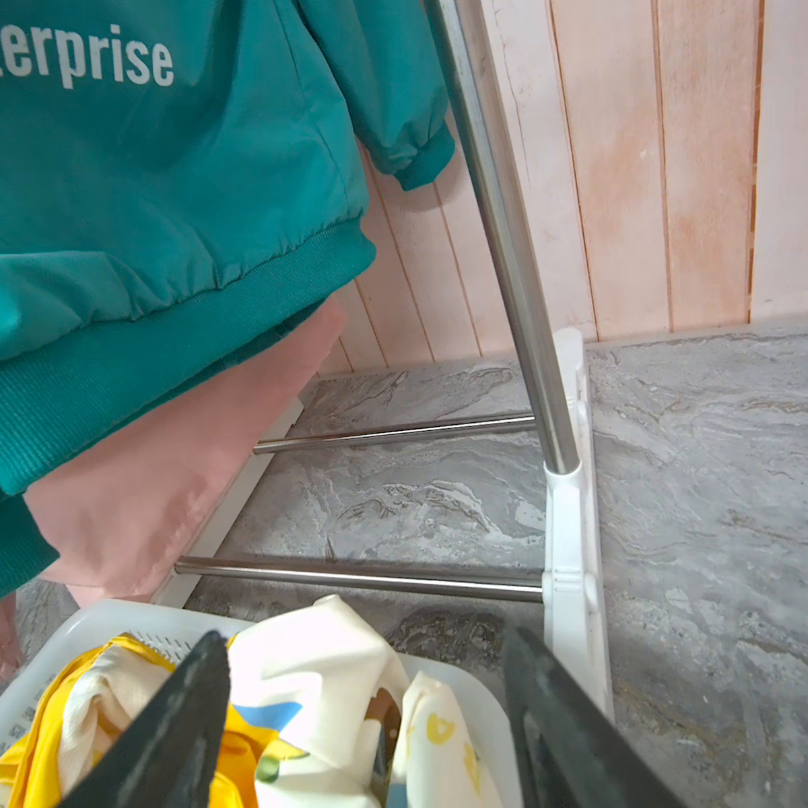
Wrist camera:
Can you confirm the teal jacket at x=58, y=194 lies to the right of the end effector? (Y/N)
N

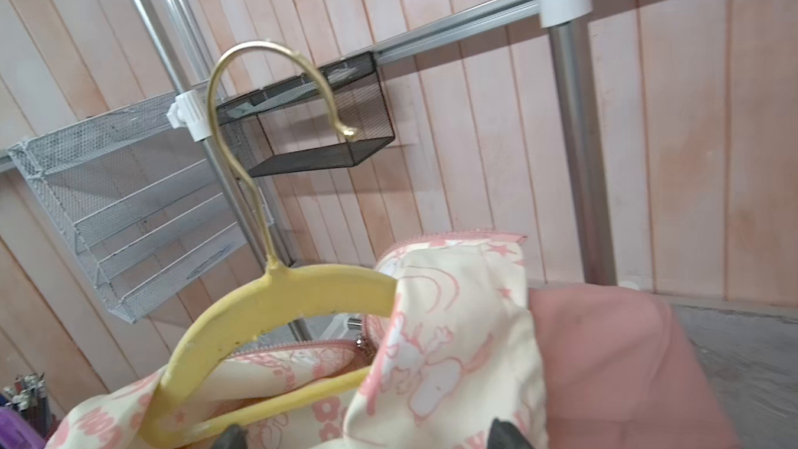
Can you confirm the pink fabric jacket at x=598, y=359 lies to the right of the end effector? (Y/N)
Y

